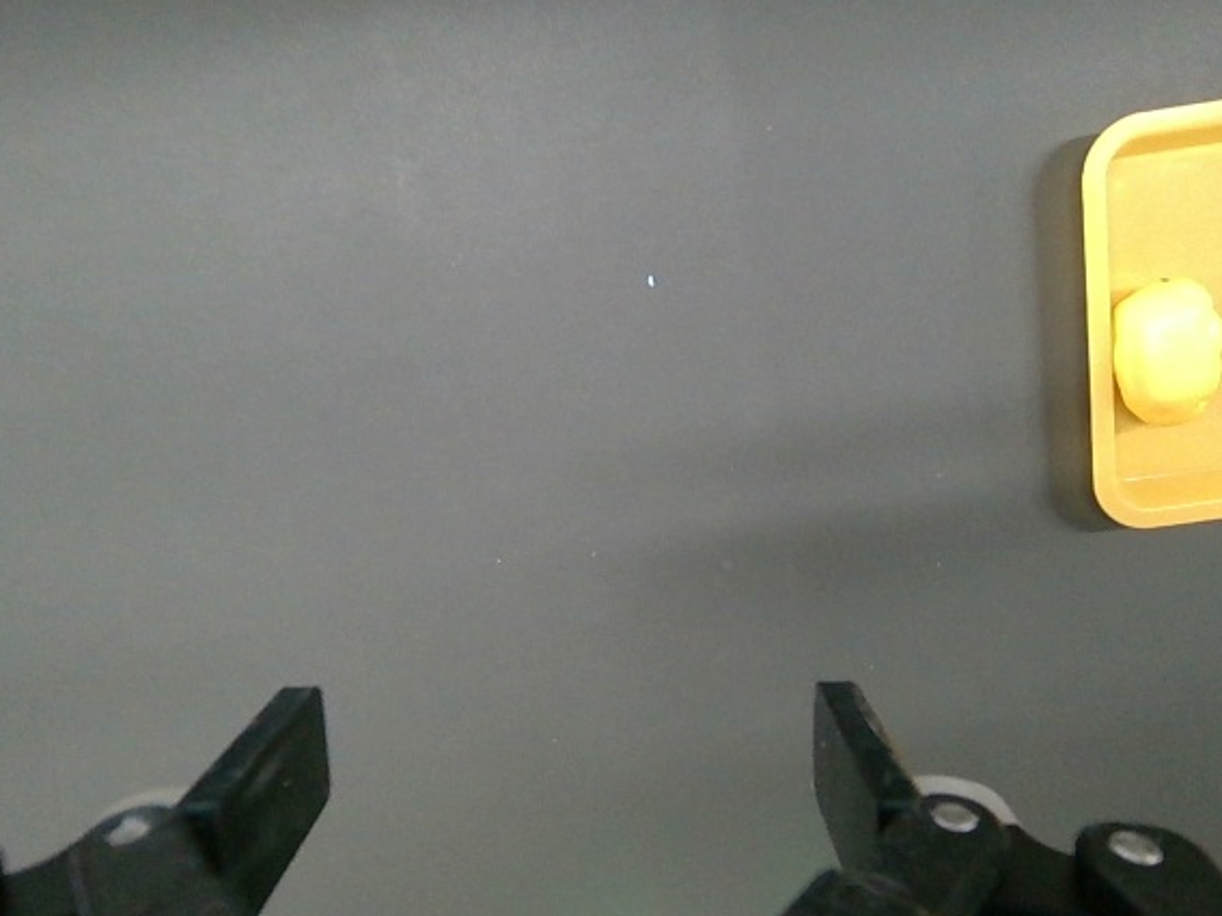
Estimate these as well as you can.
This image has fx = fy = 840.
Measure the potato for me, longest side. The object referred to as the potato is roughly 9.0 centimeters long.
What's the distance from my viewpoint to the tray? The distance between the camera and the tray comes out to 55.3 centimeters.
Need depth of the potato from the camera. Judging by eye, the potato is 49.7 centimeters from the camera.
